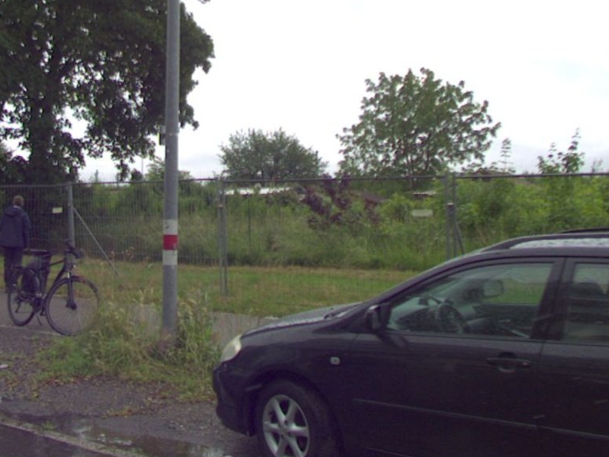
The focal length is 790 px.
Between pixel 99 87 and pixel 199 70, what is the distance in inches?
122

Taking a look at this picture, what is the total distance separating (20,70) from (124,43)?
4620 mm

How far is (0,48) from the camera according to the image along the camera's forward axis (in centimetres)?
2101

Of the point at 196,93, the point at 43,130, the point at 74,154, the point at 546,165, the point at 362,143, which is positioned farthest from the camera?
the point at 362,143

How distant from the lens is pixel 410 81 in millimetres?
68672

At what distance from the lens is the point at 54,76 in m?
25.3

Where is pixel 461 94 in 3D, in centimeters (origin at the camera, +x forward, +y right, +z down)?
(6891, 1264, -1090)

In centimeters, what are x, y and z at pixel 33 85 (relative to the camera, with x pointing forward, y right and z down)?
(2191, -782, -406)

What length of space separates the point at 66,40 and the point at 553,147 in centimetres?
1305

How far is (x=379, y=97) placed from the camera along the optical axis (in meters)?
68.0

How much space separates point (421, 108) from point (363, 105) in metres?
5.67

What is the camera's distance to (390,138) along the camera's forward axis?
216 feet

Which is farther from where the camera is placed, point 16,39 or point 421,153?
point 421,153

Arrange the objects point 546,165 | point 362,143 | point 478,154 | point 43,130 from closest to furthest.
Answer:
point 546,165 < point 43,130 < point 362,143 < point 478,154

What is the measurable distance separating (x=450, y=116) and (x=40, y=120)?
167 ft

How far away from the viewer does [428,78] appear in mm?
67521

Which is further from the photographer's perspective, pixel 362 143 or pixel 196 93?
pixel 362 143

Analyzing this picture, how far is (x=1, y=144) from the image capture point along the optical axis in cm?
2221

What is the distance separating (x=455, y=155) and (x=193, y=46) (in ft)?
163

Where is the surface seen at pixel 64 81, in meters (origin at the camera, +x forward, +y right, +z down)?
(25.57, -8.03, -4.84)

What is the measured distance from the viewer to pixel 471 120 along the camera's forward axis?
6917 cm

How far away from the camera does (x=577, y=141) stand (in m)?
20.0

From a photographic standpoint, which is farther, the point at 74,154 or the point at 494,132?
the point at 494,132
